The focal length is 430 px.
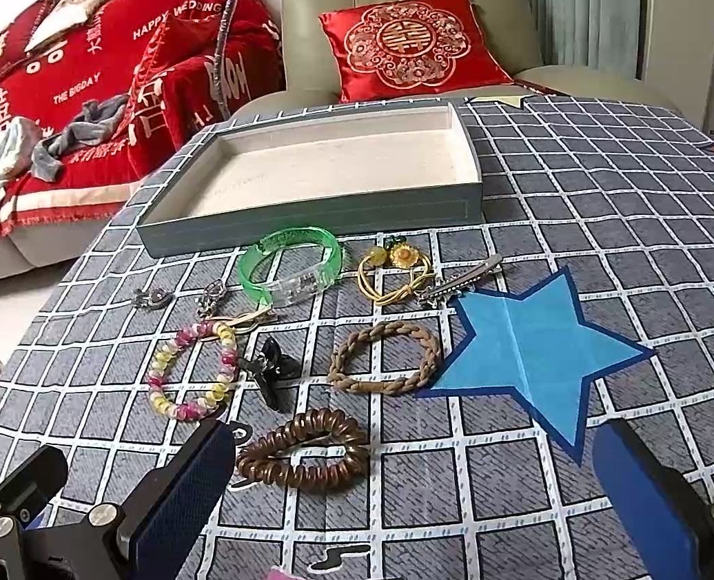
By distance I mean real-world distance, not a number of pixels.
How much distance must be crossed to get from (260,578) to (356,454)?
7.3 cm

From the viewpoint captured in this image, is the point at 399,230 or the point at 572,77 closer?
the point at 399,230

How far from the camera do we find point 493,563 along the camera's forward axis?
13.7 centimetres

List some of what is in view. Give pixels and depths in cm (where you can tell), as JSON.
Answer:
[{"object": "grey checked cloth", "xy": [665, 218], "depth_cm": 28.3}, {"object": "blue star", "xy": [526, 346], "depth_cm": 21.8}, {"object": "empty grey tray", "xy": [316, 216], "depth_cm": 31.4}, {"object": "metal clip", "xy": [461, 281], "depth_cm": 25.9}, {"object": "green bangle", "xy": [291, 265]}, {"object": "red cushion", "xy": [412, 43], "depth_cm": 90.3}]

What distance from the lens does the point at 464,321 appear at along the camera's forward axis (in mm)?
240

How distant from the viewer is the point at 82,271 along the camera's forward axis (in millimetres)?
373

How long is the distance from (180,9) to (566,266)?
1.689 metres

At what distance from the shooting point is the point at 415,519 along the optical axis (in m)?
0.160

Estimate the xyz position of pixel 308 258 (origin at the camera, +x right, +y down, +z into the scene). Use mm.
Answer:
(-36, -23, 313)

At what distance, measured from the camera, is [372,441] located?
193mm

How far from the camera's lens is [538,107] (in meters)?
0.499

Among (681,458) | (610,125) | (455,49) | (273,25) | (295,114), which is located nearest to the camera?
(681,458)

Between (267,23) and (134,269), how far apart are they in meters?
1.456

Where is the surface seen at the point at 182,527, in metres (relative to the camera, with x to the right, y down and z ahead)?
(-0.040, 0.051, 0.077)

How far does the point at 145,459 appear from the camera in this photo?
202 mm

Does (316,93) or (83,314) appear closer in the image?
(83,314)

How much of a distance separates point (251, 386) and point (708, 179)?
1.541 feet

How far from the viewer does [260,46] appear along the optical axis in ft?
4.344
